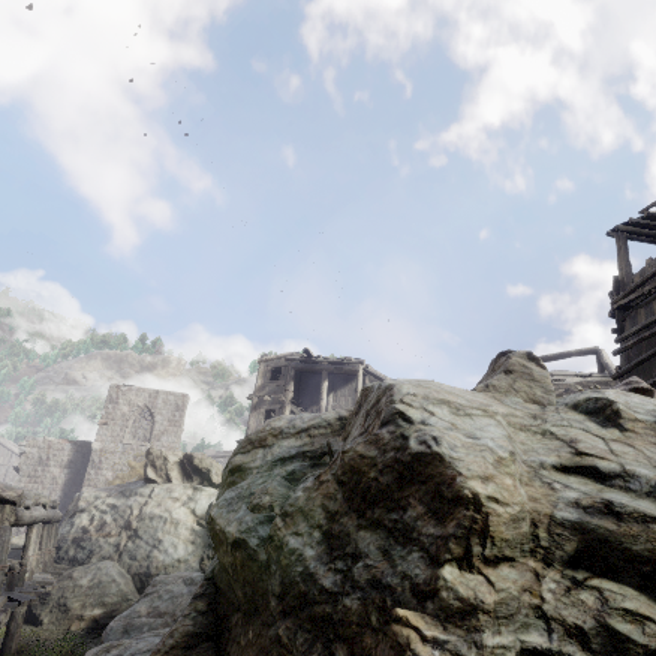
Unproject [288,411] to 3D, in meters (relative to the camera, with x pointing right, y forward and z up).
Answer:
(-2.38, 30.46, -5.28)

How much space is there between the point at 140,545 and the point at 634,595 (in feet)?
78.1

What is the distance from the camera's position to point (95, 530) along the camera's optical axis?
24.1 m

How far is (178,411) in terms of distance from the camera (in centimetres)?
4050

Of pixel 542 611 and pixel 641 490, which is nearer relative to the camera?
pixel 542 611

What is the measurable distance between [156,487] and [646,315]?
23246 millimetres

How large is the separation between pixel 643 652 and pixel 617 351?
48.2 ft

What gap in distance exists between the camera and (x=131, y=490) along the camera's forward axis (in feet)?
84.3

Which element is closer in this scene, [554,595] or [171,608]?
[554,595]

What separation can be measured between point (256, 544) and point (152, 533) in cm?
2119

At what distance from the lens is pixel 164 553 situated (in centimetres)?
2188

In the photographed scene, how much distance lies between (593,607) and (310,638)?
202 cm

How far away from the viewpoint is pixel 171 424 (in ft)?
131

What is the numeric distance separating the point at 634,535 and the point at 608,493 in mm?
362

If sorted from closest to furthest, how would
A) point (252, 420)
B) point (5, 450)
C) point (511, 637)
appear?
1. point (511, 637)
2. point (252, 420)
3. point (5, 450)

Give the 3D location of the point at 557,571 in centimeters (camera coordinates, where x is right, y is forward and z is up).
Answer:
(157, 314, -166)

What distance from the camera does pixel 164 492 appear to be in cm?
2482

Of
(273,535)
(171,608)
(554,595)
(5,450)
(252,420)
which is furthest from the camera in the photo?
(5,450)

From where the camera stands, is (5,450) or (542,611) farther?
(5,450)

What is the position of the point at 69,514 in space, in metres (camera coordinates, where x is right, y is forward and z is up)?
(-13.18, 25.99, -9.66)

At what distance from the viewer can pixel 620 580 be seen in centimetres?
308

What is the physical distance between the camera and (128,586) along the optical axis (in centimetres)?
2070

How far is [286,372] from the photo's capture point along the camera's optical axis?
104 ft
